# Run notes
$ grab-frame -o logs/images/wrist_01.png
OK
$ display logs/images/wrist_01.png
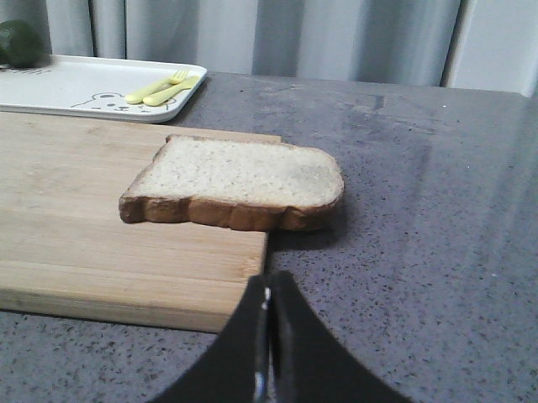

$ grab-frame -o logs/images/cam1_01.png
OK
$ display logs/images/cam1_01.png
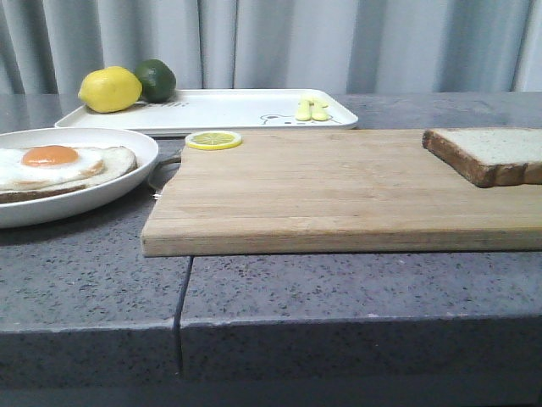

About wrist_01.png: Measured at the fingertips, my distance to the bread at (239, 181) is 6.5 inches.
